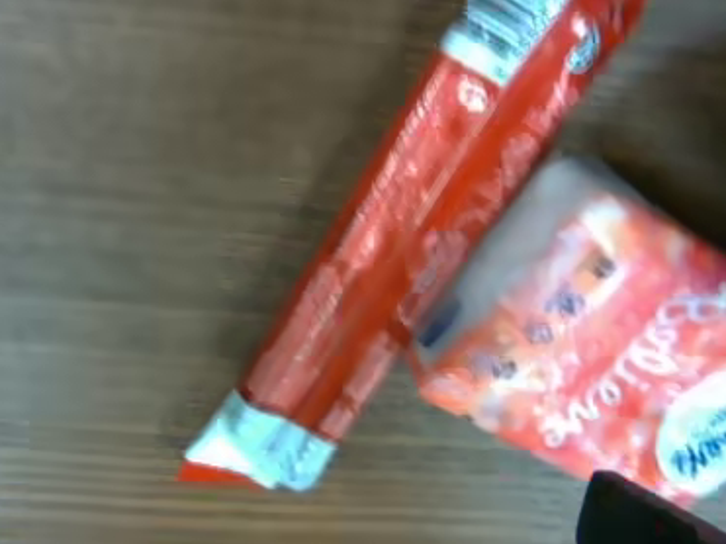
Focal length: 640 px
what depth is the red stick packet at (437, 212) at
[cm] 12.5 cm
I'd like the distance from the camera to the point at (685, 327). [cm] 12.7 cm
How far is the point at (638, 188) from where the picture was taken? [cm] 14.1 cm
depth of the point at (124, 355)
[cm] 14.6 cm
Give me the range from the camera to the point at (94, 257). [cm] 13.4 cm
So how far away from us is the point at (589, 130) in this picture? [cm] 13.4 cm
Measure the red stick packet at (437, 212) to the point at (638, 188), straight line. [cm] 4.6 cm
